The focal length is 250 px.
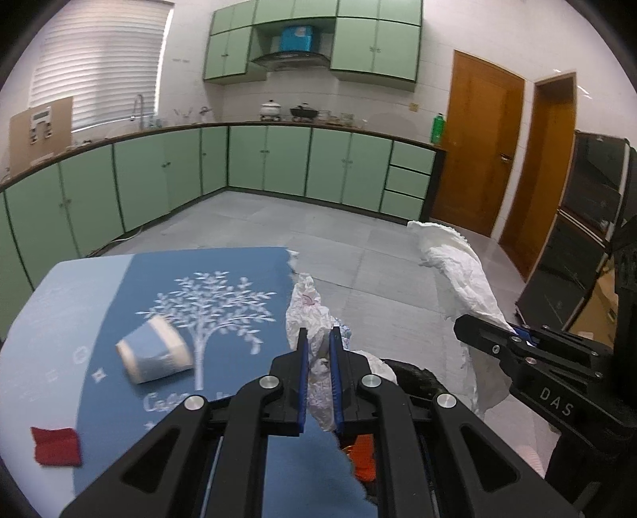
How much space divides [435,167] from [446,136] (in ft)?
2.15

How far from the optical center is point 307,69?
6.565 ft

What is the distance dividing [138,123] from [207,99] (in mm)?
1109

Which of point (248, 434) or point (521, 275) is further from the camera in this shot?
point (521, 275)

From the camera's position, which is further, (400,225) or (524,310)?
(400,225)

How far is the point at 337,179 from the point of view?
2085mm

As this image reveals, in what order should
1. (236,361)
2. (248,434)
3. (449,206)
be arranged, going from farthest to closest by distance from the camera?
(449,206) > (236,361) > (248,434)

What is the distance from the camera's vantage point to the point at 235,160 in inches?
89.48

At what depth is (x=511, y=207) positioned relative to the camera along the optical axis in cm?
194.3

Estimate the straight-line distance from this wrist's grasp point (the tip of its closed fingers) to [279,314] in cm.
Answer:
20.7

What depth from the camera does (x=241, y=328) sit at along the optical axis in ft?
0.99

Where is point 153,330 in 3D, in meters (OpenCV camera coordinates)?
(-0.191, 0.068, 0.228)

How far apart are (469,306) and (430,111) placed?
8.646 feet

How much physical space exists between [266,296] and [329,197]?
6.507 ft

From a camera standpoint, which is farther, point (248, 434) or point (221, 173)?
point (221, 173)

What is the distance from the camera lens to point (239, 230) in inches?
66.12

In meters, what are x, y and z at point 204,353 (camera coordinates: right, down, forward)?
(-0.136, 0.098, 0.258)

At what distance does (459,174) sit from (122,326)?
2.81m

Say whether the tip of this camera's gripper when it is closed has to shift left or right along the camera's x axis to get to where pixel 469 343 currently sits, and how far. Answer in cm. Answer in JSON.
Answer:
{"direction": "right", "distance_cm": 9.7}

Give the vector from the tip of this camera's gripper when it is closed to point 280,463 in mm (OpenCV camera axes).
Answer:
(-34, 136, 36)

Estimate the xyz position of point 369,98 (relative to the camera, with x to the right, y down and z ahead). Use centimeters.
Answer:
(52.2, -178.4, 202.6)

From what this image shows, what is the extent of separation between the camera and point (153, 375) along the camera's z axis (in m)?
0.20

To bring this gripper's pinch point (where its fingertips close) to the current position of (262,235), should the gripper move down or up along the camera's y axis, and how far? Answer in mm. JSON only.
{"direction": "up", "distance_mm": 280}

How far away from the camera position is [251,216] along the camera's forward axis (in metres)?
1.90

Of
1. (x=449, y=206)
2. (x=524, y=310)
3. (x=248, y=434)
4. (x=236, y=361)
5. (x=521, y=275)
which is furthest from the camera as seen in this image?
(x=449, y=206)

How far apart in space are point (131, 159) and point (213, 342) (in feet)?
5.72

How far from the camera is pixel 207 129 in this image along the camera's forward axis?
183.4 cm
